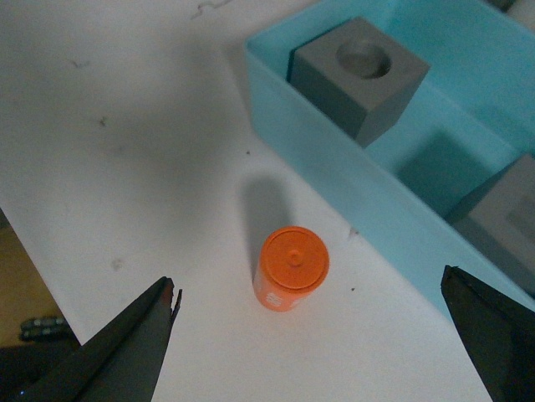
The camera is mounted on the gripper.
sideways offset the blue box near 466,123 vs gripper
0.220 meters right.
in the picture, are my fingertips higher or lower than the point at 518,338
Higher.
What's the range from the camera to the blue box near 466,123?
0.381 meters.
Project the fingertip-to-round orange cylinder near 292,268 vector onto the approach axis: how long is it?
0.085 meters.
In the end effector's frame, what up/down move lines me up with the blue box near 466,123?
0.040 meters down.
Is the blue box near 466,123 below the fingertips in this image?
No.
